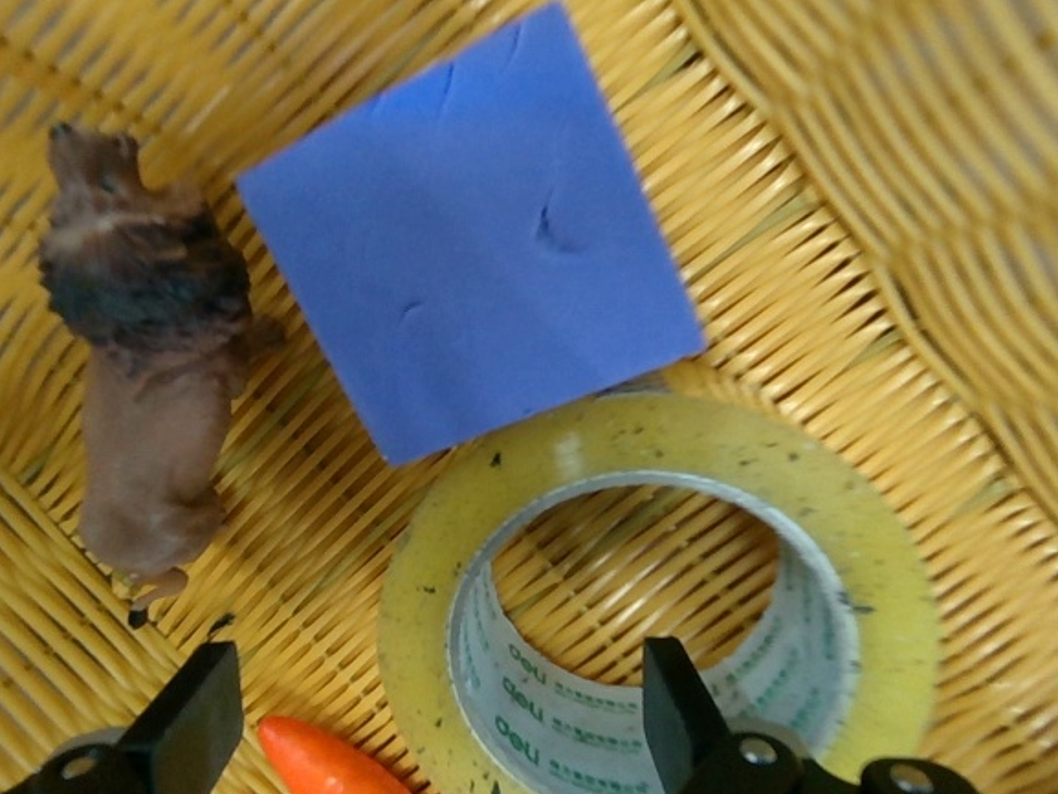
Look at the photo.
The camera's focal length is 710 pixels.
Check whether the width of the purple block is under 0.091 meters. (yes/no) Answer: Yes
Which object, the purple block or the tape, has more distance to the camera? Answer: The tape
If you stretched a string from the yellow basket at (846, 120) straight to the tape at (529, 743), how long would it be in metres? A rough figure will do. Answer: Around 0.15 meters
